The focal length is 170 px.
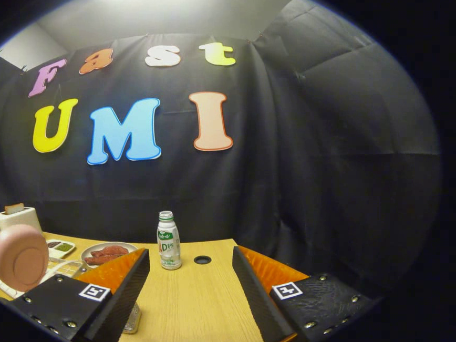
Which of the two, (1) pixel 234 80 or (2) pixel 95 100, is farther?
(1) pixel 234 80

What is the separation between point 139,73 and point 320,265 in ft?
3.96

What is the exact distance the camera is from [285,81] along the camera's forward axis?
0.65 m

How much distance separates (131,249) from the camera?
45.6 cm

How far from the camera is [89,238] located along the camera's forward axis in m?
0.51

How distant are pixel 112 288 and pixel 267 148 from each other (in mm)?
742

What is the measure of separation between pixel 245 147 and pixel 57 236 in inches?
38.27

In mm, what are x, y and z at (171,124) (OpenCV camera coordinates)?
(-210, -209, 618)

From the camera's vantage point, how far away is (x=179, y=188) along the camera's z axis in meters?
0.62

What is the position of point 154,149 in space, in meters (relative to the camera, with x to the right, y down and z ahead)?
(-0.272, -0.094, 0.599)

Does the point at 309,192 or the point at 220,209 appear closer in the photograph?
the point at 309,192

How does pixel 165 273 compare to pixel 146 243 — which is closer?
pixel 165 273

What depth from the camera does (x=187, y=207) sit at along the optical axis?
63.3 centimetres

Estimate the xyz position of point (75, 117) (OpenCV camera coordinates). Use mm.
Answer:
(-652, -299, 504)

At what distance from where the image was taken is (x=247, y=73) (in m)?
0.74

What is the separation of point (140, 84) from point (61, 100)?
0.44m

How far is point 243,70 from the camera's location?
74.0cm

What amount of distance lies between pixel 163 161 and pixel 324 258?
0.75 m

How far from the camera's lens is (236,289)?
1.041ft

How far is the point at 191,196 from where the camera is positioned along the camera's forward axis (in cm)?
63.8

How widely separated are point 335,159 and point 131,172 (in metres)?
0.74
